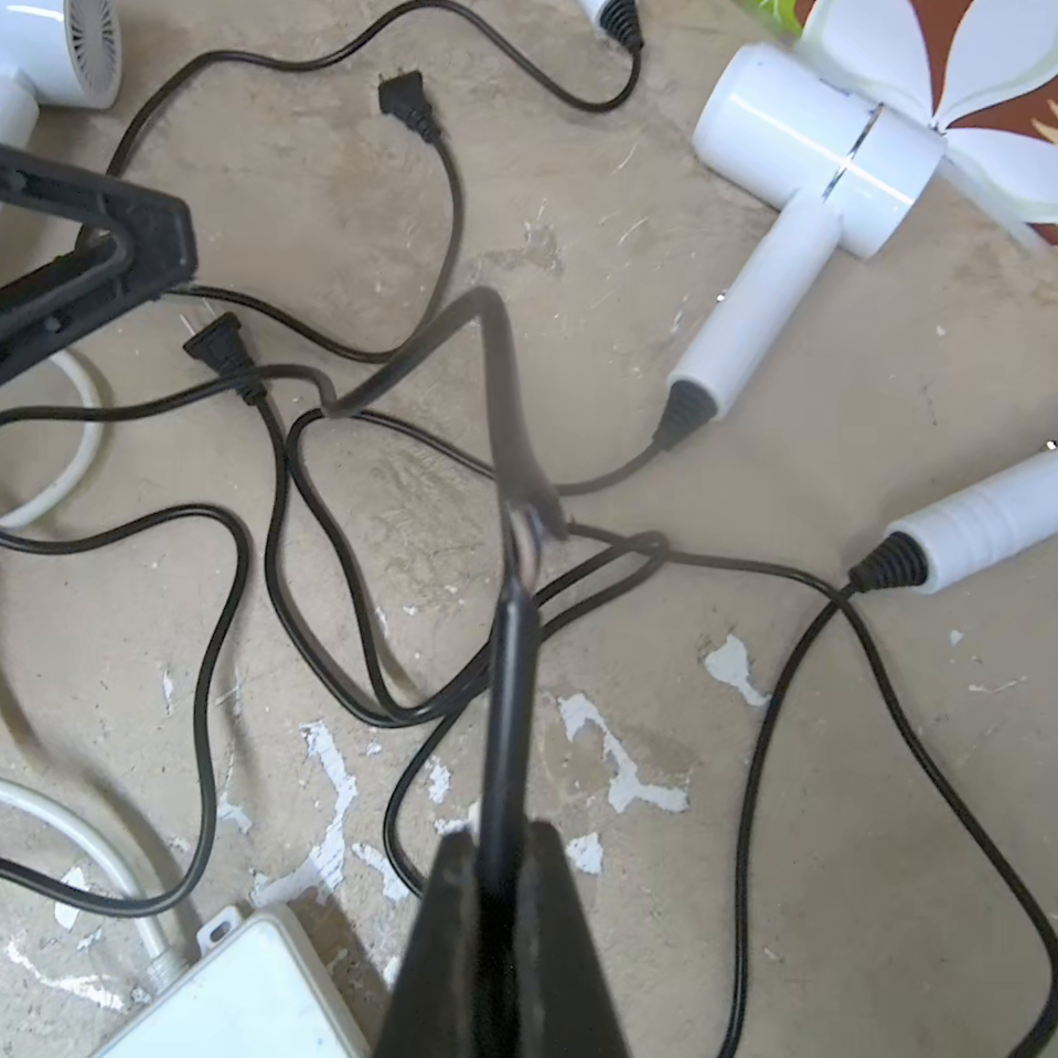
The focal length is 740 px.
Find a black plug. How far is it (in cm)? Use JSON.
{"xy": [220, 349], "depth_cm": 34.8}
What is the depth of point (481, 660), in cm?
31.4
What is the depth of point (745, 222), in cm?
43.4
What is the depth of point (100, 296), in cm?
15.3
